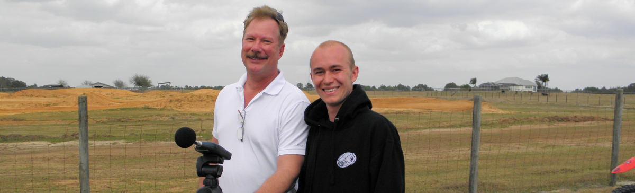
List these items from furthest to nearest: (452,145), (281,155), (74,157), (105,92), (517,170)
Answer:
(105,92), (452,145), (74,157), (517,170), (281,155)

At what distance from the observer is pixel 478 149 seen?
202 inches

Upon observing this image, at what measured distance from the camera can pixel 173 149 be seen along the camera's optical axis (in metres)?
11.9

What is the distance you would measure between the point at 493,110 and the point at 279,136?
2996 cm

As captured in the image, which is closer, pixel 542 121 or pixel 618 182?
pixel 618 182

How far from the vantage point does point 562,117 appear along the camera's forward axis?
21359 mm

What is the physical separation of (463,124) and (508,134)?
136 inches

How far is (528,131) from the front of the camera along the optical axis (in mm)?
16531

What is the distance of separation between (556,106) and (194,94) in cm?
3293

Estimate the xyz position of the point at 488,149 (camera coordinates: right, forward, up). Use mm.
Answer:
(5043, 11711, -1567)

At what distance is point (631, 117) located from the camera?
2245 cm

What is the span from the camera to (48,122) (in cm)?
2012

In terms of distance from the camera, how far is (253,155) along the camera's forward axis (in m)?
2.21

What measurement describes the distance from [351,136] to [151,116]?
23023 mm

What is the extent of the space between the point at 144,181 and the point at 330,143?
22.6ft

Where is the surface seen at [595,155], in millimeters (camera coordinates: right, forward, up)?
(7154, 10227, -1504)

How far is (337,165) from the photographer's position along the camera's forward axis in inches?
82.4

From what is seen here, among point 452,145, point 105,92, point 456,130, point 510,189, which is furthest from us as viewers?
point 105,92

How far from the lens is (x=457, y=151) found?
11492 millimetres

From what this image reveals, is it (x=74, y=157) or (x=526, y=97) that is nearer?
(x=74, y=157)

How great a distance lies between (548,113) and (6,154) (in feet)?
93.4

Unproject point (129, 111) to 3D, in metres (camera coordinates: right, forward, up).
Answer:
(-12.67, 26.77, -0.98)

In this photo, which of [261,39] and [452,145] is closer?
[261,39]
